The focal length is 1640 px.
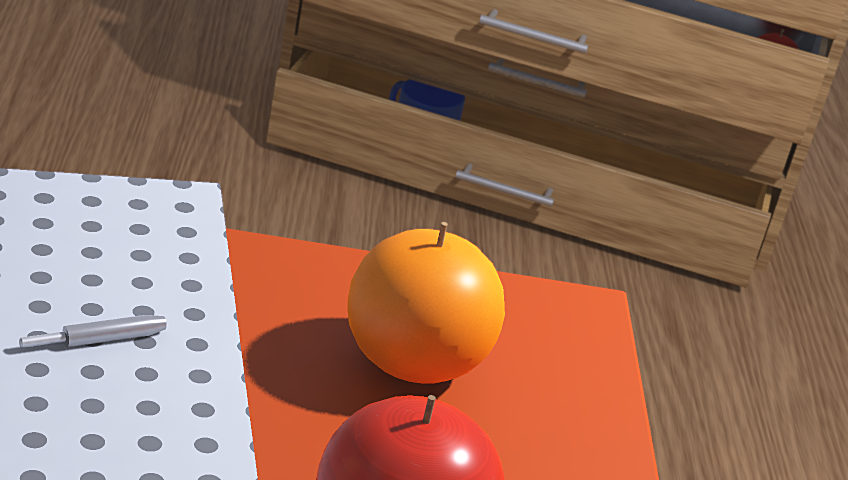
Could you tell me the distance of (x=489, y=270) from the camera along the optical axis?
64.7 centimetres

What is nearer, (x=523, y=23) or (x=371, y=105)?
(x=523, y=23)

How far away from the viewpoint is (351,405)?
64.3 cm

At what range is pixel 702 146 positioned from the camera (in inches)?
83.99

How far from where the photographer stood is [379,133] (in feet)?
7.128

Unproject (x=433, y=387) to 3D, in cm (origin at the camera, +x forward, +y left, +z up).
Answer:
(66.3, -0.4, -6.0)

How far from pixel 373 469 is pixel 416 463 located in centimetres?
1.4

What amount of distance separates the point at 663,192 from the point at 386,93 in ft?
1.625

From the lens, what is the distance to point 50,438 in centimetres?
59.3

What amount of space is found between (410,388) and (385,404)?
104 millimetres

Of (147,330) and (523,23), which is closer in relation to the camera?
(147,330)

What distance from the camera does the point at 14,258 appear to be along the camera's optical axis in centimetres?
68.3

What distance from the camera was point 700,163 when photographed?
2.159 metres

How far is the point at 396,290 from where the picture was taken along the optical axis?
0.630 m

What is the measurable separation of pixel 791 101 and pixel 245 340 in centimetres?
135.4

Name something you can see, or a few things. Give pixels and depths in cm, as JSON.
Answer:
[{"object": "plug", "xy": [100, 331], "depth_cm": 64.0}]

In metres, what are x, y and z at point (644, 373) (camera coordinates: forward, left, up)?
(1.957, -0.263, -0.159)

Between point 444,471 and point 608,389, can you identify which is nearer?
point 444,471
